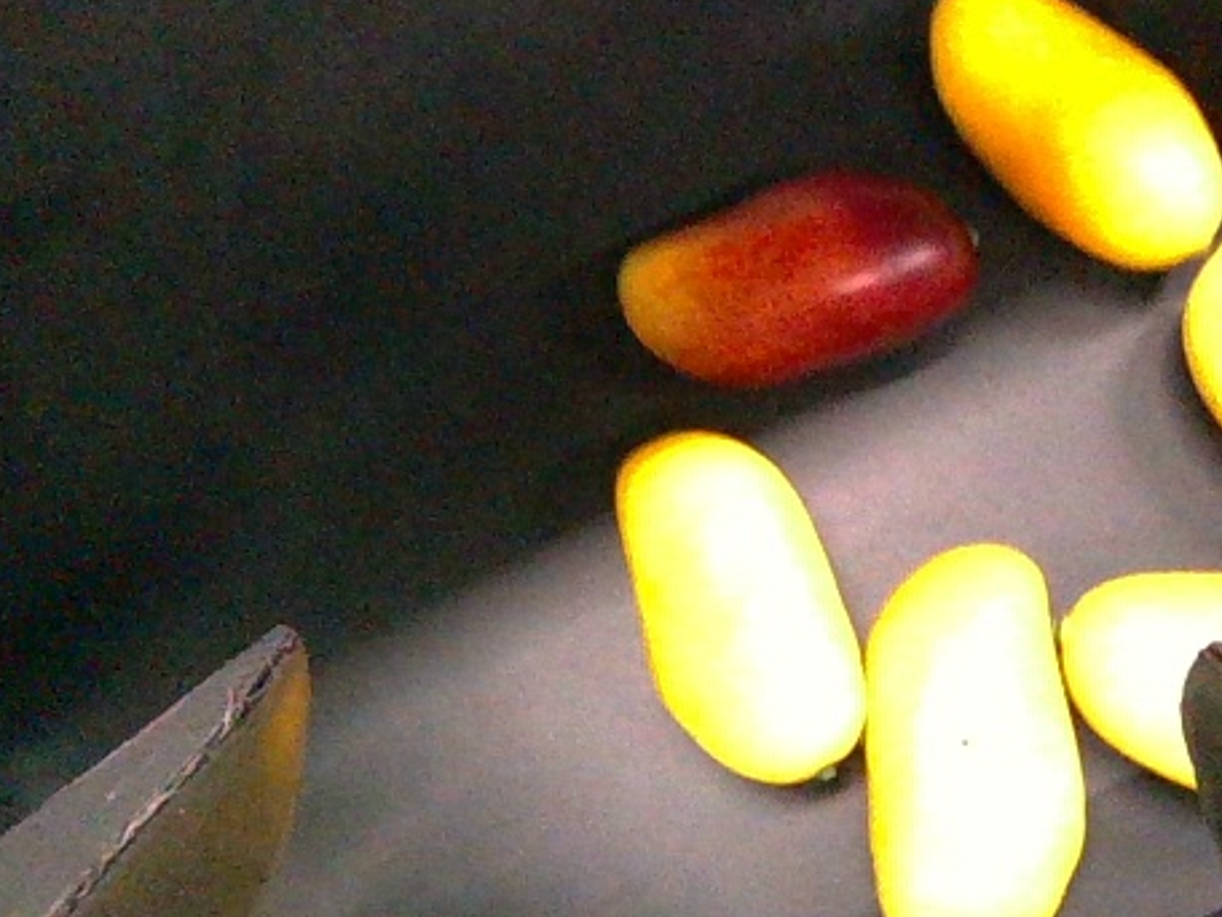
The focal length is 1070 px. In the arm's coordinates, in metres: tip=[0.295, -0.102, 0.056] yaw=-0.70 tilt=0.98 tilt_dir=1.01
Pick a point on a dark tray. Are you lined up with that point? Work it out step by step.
Dark tray: pixel (285, 183)
Where the gripper would land if lowered straight down: (851, 863)
Offset right in the picture ≈ -0.215 m
Offset up in the picture ≈ 0.265 m
Picture right, in the arm's axes = (cos(yaw), sin(yaw)) = (cos(-0.70), sin(-0.70)) = (0.765, -0.644)
Picture up, in the arm's axes = (-sin(yaw), cos(yaw)) = (0.644, 0.765)
Move = offset right × picture right + offset up × picture up = -0.215 × (0.765, -0.644) + 0.265 × (0.644, 0.765) = (0.006, 0.341) m
Goal = tip + move = (0.295, -0.102) + (0.006, 0.341) = (0.301, 0.239) m
Length of the move = √(0.006² + 0.341²) = 0.341 m
Lined up (within 0.02 m)? 0.341 ≥ 0.02, so no
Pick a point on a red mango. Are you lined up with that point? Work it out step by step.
Red mango: pixel (797, 274)
Where the gripper would land if lowered straight down: (851, 863)
Offset right in the picture ≈ -0.003 m
Offset up in the picture ≈ 0.177 m
Picture right, in the arm's axes = (cos(yaw), sin(yaw)) = (cos(-0.70), sin(-0.70)) = (0.765, -0.644)
Picture up, in the arm's axes = (-sin(yaw), cos(yaw)) = (0.644, 0.765)
Move = offset right × picture right + offset up × picture up = -0.003 × (0.765, -0.644) + 0.177 × (0.644, 0.765) = (0.112, 0.137) m
Goal = tip + move = (0.295, -0.102) + (0.112, 0.137) = (0.407, 0.035) m
Length of the move = √(0.112² + 0.137²) = 0.177 m
Lined up (within 0.02 m)? 0.177 ≥ 0.02, so no
